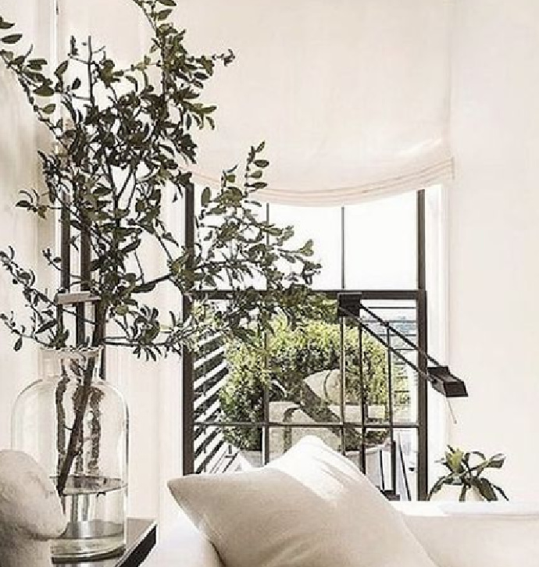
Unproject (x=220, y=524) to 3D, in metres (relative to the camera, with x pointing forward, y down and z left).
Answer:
(2.91, 0.54, 0.11)

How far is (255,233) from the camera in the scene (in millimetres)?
5143

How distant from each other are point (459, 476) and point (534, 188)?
1.34 meters

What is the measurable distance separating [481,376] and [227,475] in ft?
6.72

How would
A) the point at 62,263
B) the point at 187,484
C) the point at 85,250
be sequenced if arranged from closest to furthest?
the point at 187,484
the point at 62,263
the point at 85,250

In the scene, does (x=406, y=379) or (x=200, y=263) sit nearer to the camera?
(x=200, y=263)

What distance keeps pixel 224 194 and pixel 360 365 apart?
1.77m

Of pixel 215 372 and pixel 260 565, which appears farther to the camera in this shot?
pixel 215 372

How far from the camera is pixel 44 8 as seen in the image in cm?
355

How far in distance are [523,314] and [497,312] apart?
0.10 metres

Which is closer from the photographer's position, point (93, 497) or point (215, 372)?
point (93, 497)

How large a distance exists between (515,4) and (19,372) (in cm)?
251

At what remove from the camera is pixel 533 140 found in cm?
484

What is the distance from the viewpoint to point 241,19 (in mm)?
4812

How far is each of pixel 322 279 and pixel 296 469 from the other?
1924mm

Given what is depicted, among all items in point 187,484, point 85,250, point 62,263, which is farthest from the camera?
point 85,250

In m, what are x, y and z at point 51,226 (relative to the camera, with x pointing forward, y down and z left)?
(3.56, -0.15, 0.59)

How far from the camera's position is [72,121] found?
3.60 meters

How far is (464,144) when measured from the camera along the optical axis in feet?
16.0

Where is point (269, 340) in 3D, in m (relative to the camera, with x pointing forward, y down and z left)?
(4.95, 0.22, 0.00)

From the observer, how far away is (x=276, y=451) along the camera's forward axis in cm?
502

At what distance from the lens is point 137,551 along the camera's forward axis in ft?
9.94

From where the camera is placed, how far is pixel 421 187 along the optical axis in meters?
4.80
